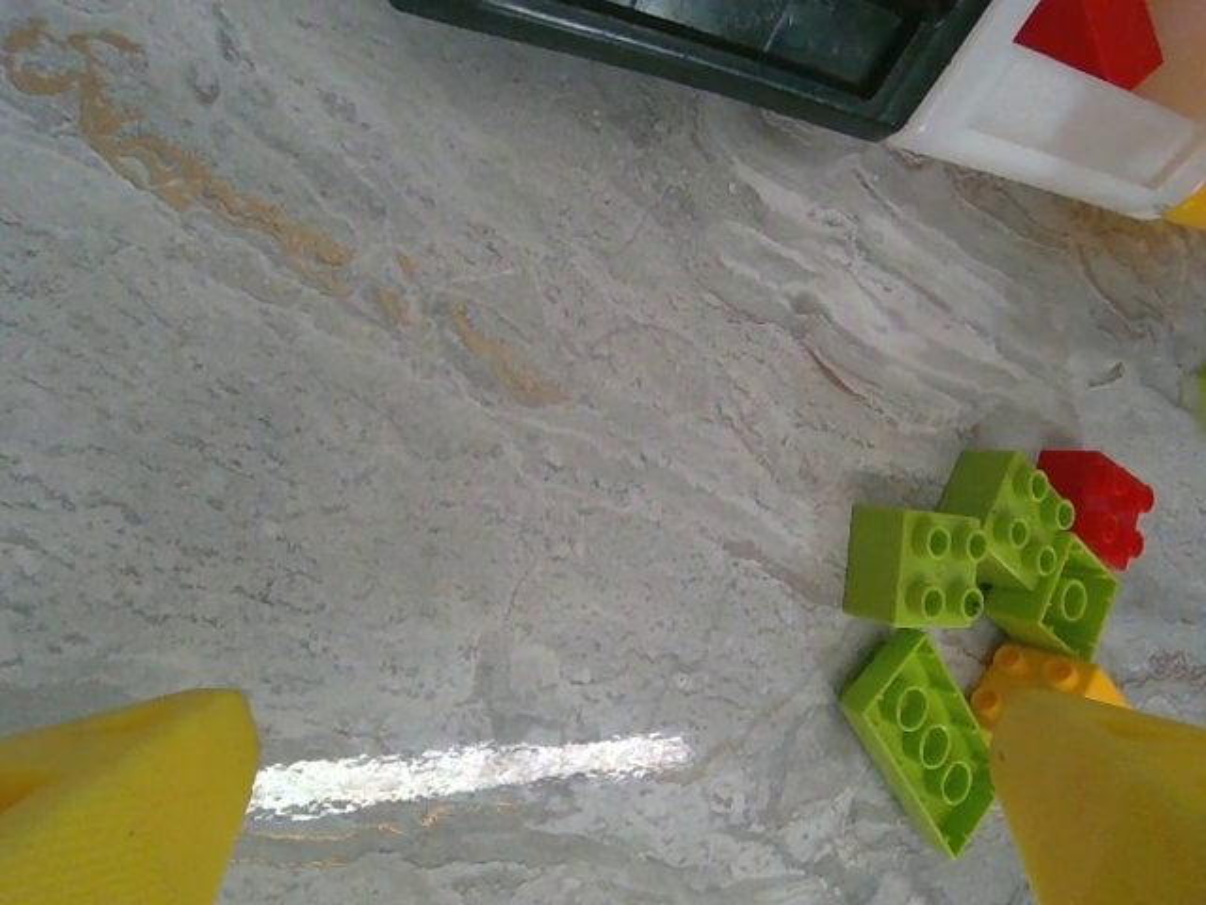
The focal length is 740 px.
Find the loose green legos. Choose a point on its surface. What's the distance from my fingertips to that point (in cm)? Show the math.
Where the fingertips would meet: pixel (622, 731), depth ≈ 9.3 cm
Loose green legos: pixel (914, 566), depth ≈ 19.8 cm
Forward = object depth - fingertip depth = 19.8 - 9.3 = 10.5 cm
Right of the fingertips ≈ 8.0 cm
Down from the fingertips ≈ -0.5 cm
Straight-line distance = sqrt(forward^2 + right^2 + down^2) = sqrt(10.5^2 + 8.0^2 + (-0.5)^2) = 13.2 cm
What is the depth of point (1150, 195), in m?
0.224
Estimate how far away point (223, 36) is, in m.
0.137
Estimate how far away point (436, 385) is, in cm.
15.7
